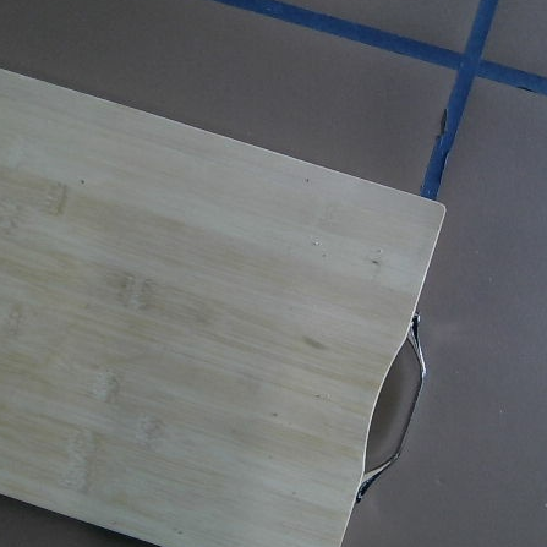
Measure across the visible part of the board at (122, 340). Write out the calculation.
Real size ≈ 24.2 cm
Opposite edges: (69, 514), (189, 126)
Apparent size = √((189 - 69)² + (514 - 126)²) = 406 px
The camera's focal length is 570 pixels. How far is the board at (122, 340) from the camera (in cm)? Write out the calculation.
Distance from the camera = focal length · real size / apparent size = 570 · 24.2 / 406 = 34.0 cm
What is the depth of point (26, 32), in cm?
34.6
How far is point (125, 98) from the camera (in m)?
0.34
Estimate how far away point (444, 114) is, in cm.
33.9
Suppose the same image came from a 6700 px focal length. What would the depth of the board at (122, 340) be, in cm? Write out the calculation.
Distance from the camera = focal length · real size / apparent size = 6700 · 24.2 / 406 = 399.4 cm
